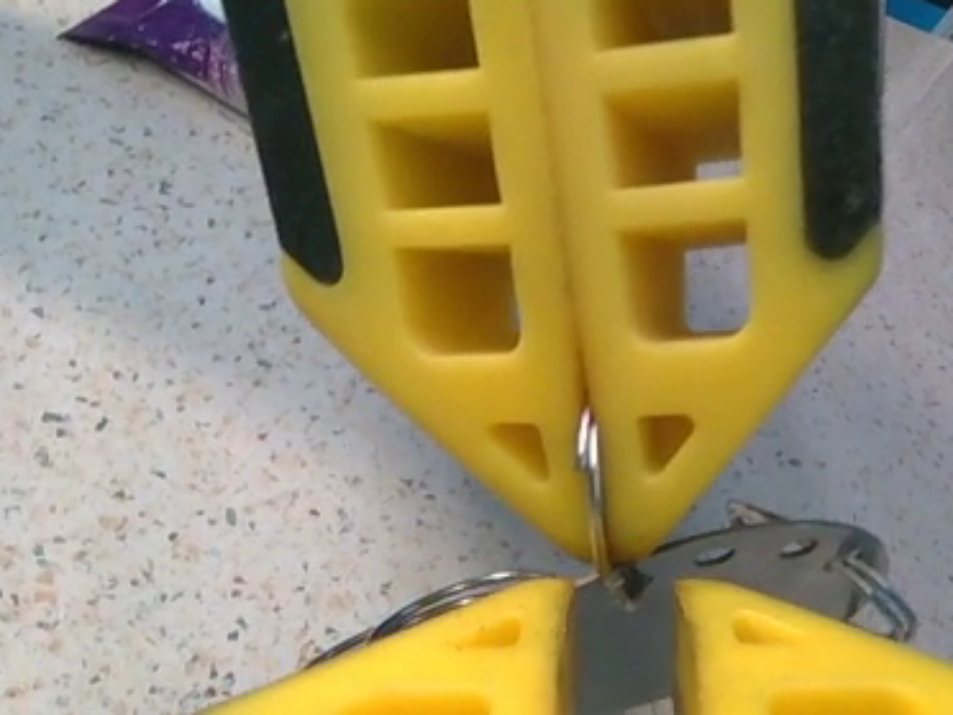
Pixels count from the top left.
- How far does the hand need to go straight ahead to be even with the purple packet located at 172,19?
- 0.259 m
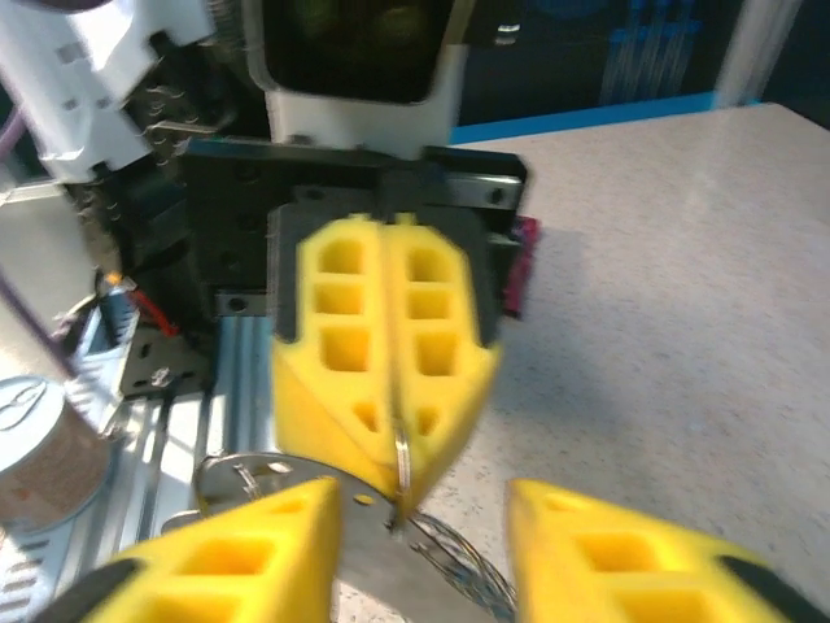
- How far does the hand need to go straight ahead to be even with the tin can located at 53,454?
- 0.156 m
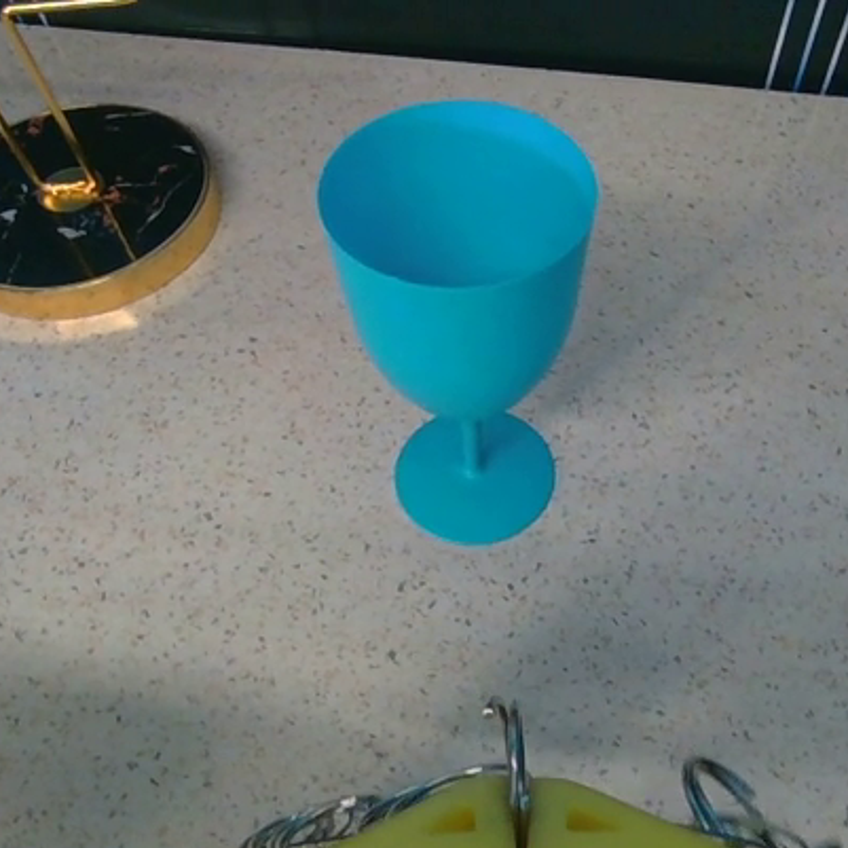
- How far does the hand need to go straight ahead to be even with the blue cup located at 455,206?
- 0.226 m
